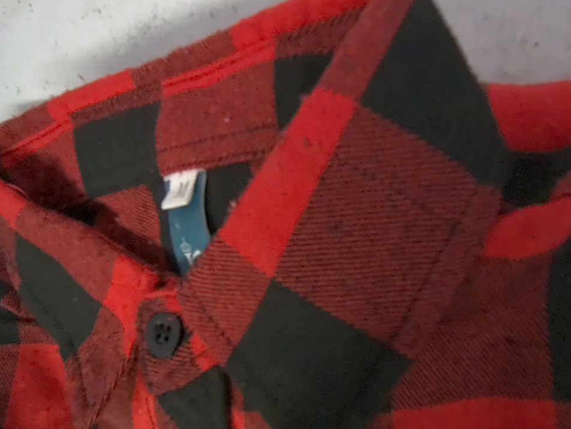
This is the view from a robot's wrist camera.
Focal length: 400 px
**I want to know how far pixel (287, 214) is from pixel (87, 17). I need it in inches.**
5.5 in.

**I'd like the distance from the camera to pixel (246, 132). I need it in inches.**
4.7 in.

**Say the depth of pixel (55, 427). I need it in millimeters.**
165 mm.

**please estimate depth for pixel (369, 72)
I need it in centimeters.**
9.4 cm.

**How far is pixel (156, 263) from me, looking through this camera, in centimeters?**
14.1 cm.

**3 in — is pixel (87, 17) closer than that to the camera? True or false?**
False.

